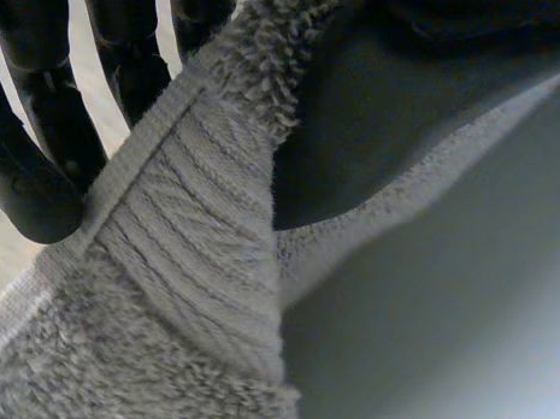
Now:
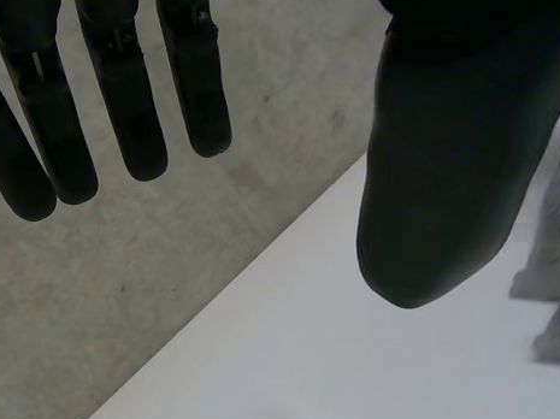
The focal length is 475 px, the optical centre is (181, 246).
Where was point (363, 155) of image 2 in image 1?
hidden
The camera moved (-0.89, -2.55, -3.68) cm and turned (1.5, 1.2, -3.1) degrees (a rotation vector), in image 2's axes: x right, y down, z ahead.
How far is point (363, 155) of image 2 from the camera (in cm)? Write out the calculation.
Same point in image 1: hidden, so can't triangulate
Depth by eye: about 75.4 cm
